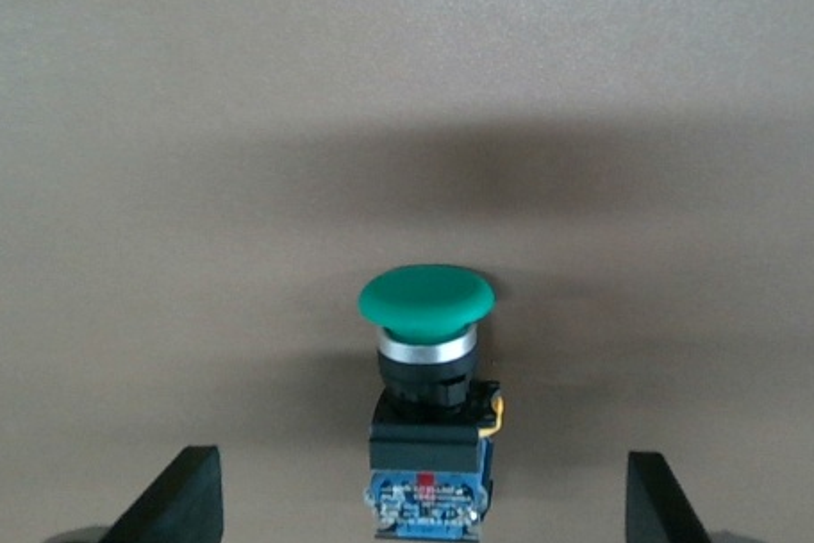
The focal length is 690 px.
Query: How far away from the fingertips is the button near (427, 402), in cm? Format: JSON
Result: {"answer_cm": 3.4}
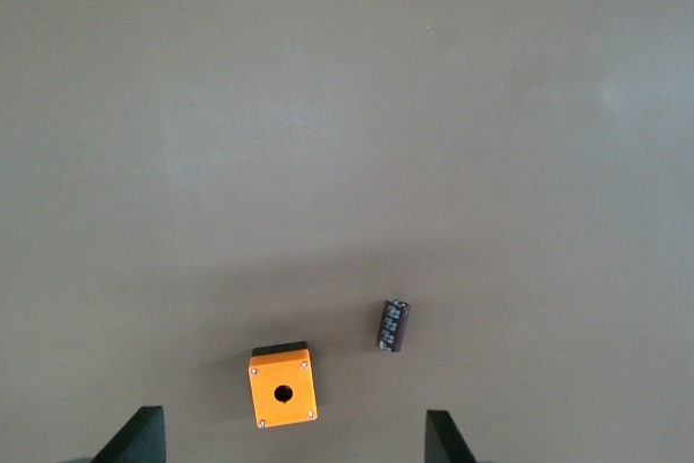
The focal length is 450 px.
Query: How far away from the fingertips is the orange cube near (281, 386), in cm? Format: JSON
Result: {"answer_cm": 38.2}
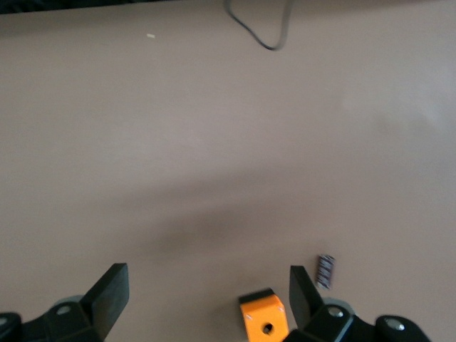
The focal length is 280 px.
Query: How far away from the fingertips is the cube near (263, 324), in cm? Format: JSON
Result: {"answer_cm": 39.6}
